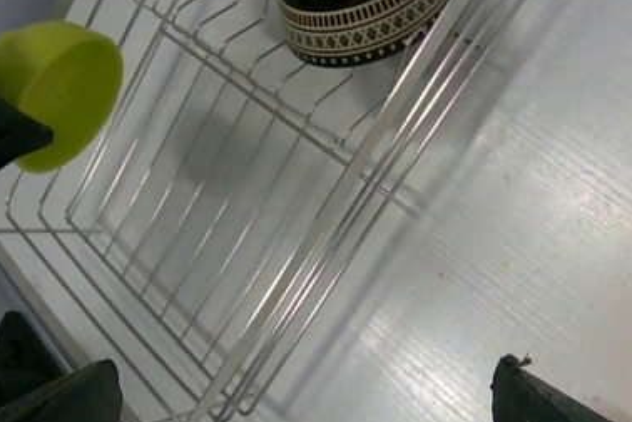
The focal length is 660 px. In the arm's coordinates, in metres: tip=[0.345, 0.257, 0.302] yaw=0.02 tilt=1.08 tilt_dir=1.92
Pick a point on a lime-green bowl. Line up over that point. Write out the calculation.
Lime-green bowl: at (54, 69)
Going straight down, the gripper lands at: (574, 374)
Error right in the picture ≈ -0.278 m
Error up in the picture ≈ 0.196 m
Picture right, in the arm's axes = (cos(yaw), sin(yaw)) = (cos(0.02), sin(0.02)) = (1.000, 0.020)
Picture up, in the arm's axes = (-sin(yaw), cos(yaw)) = (-0.020, 1.000)
Move = error right · picture right + error up · picture up = -0.278 · (1.000, 0.020) + 0.196 · (-0.020, 1.000) = (-0.282, 0.190) m
Target = tip + move = (0.345, 0.257) + (-0.282, 0.190) = (0.063, 0.447) m
Distance to move = √((-0.282)² + 0.190²) = 0.340 m
Already lined up (within 0.02 m)? 0.340 ≥ 0.02, so no
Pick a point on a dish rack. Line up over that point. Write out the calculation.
Dish rack: at (181, 253)
Going straight down, the gripper lands at: (574, 374)
Error right in the picture ≈ -0.316 m
Error up in the picture ≈ 0.103 m
Picture right, in the arm's axes = (cos(yaw), sin(yaw)) = (cos(0.02), sin(0.02)) = (1.000, 0.020)
Picture up, in the arm's axes = (-sin(yaw), cos(yaw)) = (-0.020, 1.000)
Move = error right · picture right + error up · picture up = -0.316 · (1.000, 0.020) + 0.103 · (-0.020, 1.000) = (-0.318, 0.097) m
Target = tip + move = (0.345, 0.257) + (-0.318, 0.097) = (0.027, 0.354) m
Distance to move = √((-0.318)² + 0.097²) = 0.332 m
Already lined up (within 0.02 m)? 0.332 ≥ 0.02, so no
